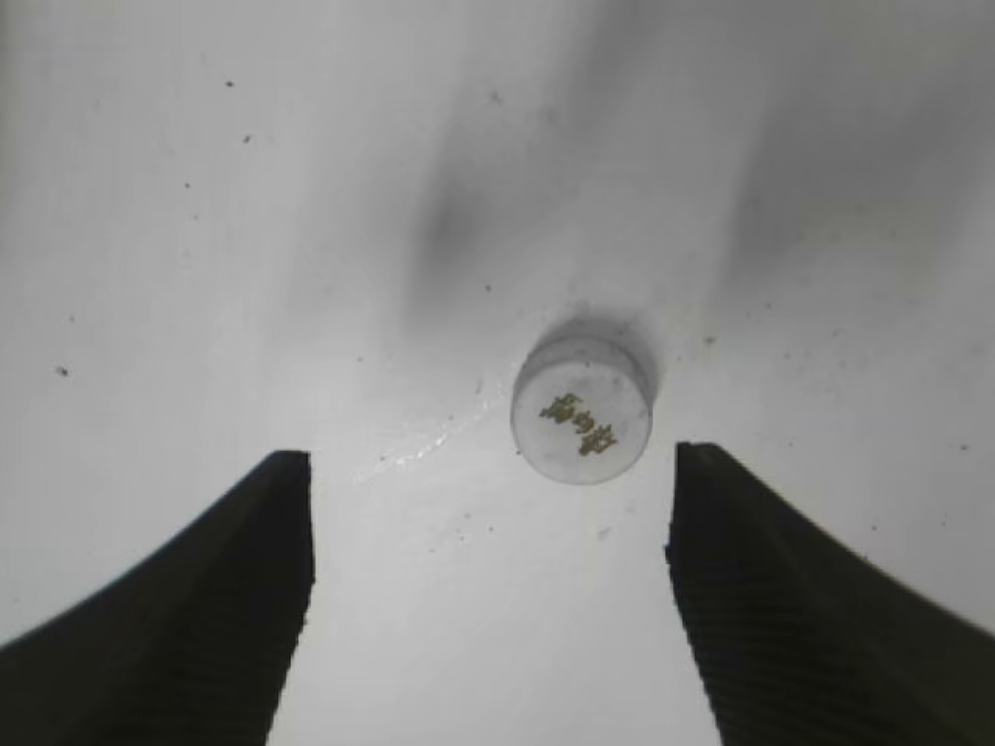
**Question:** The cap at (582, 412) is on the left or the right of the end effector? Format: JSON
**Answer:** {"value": "right"}

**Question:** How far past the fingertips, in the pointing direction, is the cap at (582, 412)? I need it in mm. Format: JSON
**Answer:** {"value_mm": 32}

